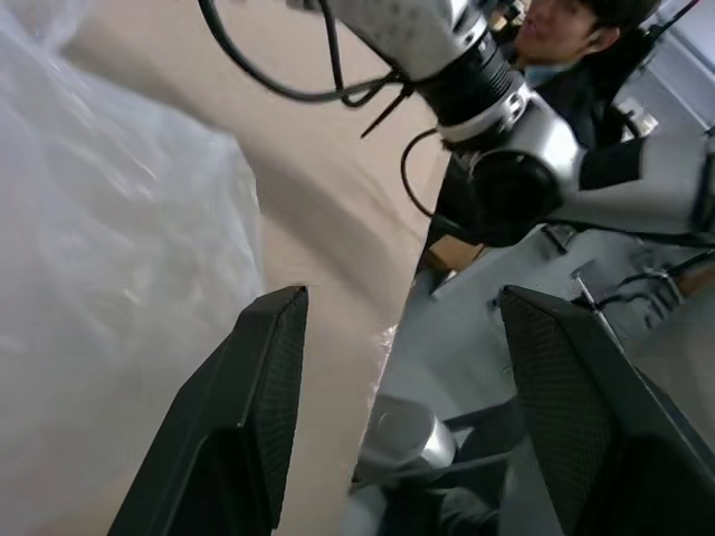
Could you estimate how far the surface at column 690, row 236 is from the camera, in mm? Estimated at 305 millimetres.
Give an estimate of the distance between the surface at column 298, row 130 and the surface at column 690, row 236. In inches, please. Around 12.6 inches.
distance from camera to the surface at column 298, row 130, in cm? That's 39.9 centimetres.
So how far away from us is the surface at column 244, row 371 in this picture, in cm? 6.6 centimetres, roughly.
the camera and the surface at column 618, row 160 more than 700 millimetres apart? No.
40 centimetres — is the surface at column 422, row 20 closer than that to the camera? Yes.
